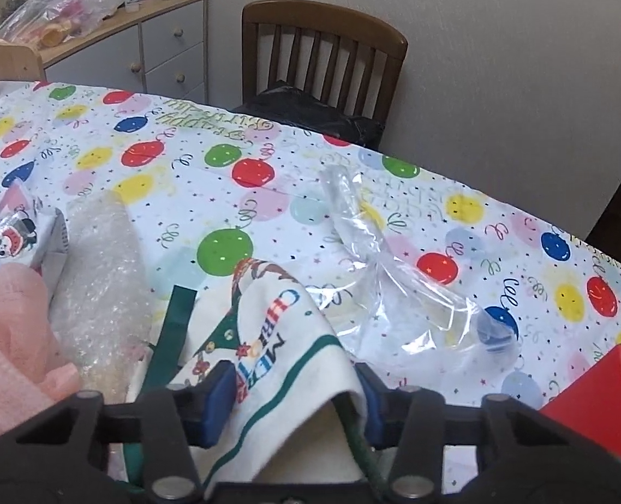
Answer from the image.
Of pixel <435, 138> and pixel <475, 298>, which is a longer way from the camera?

Pixel <435, 138>

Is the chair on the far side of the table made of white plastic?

No, it's brown wood.

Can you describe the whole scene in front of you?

I'm looking over a table covered with a colourful party-patterned cloth, with my gripper at a white and green festive cloth. Clear plastic, bubble wrap, something soft and pink and a red object are also on or near the table. Behind it are a brown wooden chair, a plain wall and a cabinet with drawers.

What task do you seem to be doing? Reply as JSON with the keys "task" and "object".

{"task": "picking up or handling a cloth", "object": "white and green cloth with a festive print"}

please estimate depth for the Christmas-print cloth at <281, 341>
Answer in mm. A rough figure will do.

Around 140 millimeters

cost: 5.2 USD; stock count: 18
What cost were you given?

5.2 USD

Which is further into the scene, the wooden chair at <326, 58> or the spot at <599, 400>?

The wooden chair

